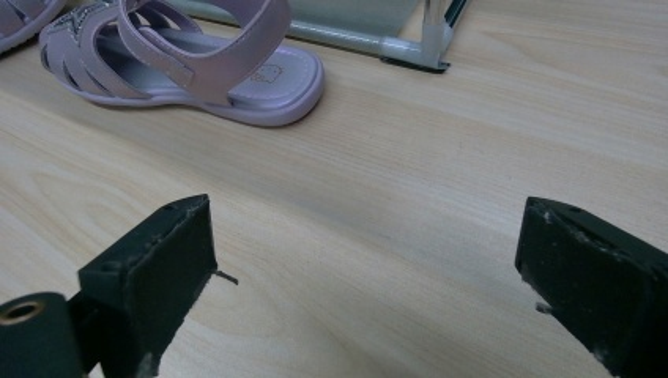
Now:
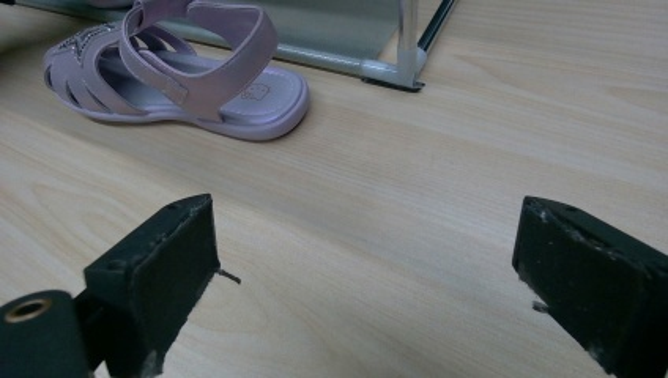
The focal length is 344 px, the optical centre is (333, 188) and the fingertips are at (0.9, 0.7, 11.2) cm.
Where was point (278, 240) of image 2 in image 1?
[292, 235]
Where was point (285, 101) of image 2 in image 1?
[299, 84]
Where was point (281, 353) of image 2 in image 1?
[297, 359]
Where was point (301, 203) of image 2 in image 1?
[317, 196]
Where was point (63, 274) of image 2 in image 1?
[67, 269]
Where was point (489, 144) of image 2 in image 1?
[523, 131]
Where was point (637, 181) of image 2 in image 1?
out of view
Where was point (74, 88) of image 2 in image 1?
[72, 70]
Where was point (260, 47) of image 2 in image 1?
[272, 24]
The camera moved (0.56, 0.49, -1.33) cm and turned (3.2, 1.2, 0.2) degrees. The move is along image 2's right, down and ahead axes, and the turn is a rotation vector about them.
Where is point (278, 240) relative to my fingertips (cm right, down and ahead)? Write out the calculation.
Same point in image 1: (292, 235)
Lens distortion: small
With the camera's turn undone = (292, 235) rotated by (-3.2, -1.2, -0.2) degrees = (284, 255)
Disparity in y = 255 - 240 = 15 px
Pixels from centre = 255 - 188 = 67 px
Depth = (focal length * move down - pixels from centre * move ahead) / disparity = (344 * 0.49 - 67 * (-1.33)) / 15 = (168.56 - (-89.11)) / 15 = 257.67 / 15 = 17.2 cm
Right of the camera = (x - centre x) * depth / focal length = (278 - 333) * 17.2 / 344 = -2.8 cm
Down from the camera = (y - centre y) * depth / focal length = (240 - 188) * 17.2 / 344 = 2.6 cm
From the fingertips = (right, down, depth) - fingertips = (-2.8, 2.6, 17.2) - (0.9, 0.7, 11.2) = (-3.7, 1.9, 6.0) cm
Would the fingertips close on that exact spot? no
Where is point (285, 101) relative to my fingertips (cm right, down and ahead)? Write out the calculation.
Same point in image 1: (299, 84)
Lens distortion: small
With the camera's turn undone = (299, 84) rotated by (-3.2, -1.2, -0.2) degrees = (292, 105)
Disparity in x = 292 - 285 = 7 px, too small to triangulate
Estimated depth: about 19.6 cm
Right of the camera = (x - centre x) * depth / focal length = (285 - 333) * 19.6 / 344 = -2.7 cm
Down from the camera = (y - centre y) * depth / focal length = (101 - 188) * 19.6 / 344 = -5.0 cm
From the fingertips = (right, down, depth) - fingertips = (-2.7, -5.0, 19.6) - (0.9, 0.7, 11.2) = (-3.6, -5.7, 8.4) cm
Would the fingertips close on that exact spot? no
